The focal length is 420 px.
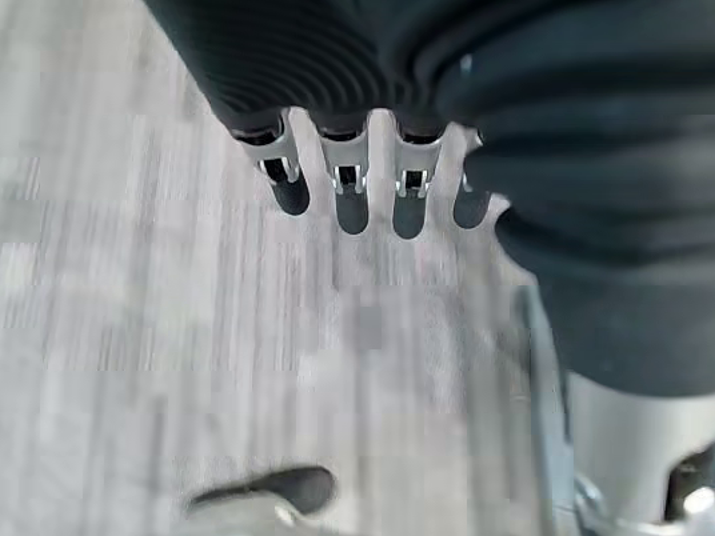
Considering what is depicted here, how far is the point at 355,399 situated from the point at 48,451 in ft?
1.15

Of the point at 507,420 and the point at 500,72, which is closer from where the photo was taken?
the point at 500,72

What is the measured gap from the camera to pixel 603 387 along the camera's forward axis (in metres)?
0.08

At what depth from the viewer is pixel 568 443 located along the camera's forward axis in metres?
0.61

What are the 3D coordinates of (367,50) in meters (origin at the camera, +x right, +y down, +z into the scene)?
(0.002, -0.037, 0.074)

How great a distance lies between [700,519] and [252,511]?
1.503ft

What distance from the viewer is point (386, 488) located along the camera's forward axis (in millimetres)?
544

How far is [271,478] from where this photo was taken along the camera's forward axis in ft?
1.70

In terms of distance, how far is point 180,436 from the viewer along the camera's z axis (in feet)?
1.70

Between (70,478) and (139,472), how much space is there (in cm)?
7.0

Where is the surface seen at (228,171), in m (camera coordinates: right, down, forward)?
(-0.181, -0.136, 0.618)

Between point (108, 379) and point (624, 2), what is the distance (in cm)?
59.7

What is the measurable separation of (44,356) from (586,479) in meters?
0.59

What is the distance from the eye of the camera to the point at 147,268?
0.56 m

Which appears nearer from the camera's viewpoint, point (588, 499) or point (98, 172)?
point (588, 499)

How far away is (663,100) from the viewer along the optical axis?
51 mm

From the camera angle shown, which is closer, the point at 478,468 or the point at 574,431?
the point at 574,431

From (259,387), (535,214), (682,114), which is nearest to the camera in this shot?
(682,114)

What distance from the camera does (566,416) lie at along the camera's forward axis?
2.026 ft

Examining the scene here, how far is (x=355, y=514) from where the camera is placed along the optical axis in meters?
0.52

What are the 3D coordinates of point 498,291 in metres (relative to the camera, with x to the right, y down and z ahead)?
(0.227, 0.038, 0.653)

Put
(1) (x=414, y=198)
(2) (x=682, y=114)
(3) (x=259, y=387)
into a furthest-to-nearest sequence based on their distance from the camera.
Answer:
1. (3) (x=259, y=387)
2. (1) (x=414, y=198)
3. (2) (x=682, y=114)
